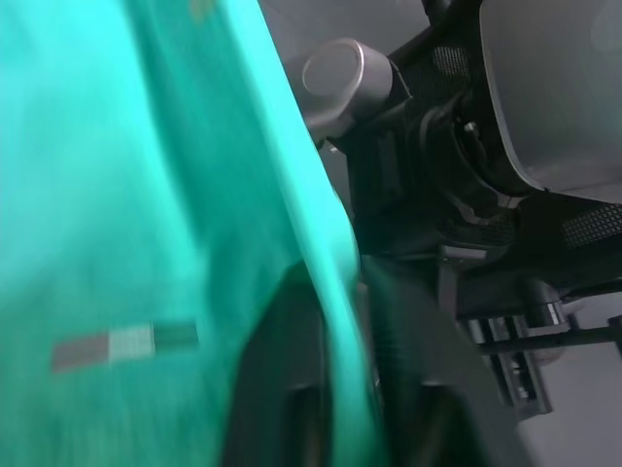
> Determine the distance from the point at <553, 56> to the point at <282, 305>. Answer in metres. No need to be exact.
I get 0.15 m.
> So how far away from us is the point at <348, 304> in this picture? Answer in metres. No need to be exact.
Roughly 0.07 m from the viewpoint.
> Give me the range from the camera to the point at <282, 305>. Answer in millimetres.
It's 70 mm away.
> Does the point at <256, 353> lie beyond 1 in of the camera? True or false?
True
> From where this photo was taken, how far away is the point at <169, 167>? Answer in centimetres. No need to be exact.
Depth: 12 cm.
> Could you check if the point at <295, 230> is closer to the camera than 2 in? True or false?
False
